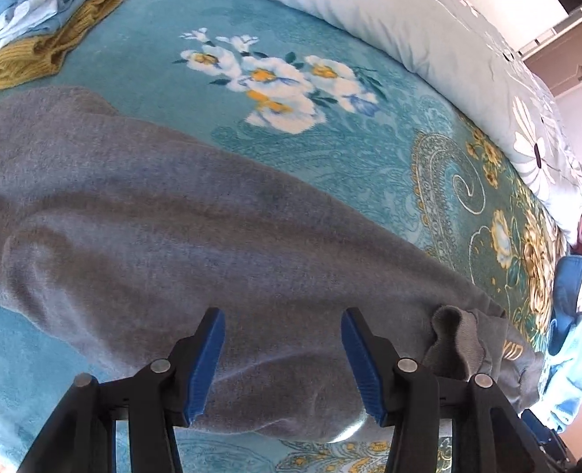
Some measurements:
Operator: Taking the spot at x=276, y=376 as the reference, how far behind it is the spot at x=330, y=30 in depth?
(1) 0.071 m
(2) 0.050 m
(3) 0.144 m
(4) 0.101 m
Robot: 3
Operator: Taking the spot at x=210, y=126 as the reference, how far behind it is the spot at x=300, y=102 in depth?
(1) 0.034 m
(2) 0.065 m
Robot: 1
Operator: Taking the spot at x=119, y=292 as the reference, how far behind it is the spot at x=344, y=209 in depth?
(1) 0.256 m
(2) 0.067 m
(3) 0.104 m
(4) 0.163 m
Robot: 2
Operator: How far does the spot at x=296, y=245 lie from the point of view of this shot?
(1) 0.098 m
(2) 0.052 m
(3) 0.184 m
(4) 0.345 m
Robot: 3
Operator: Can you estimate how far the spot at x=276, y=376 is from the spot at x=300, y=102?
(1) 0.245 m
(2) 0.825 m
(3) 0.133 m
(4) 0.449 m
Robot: 1
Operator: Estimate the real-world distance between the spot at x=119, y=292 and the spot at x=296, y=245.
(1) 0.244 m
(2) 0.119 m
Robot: 2
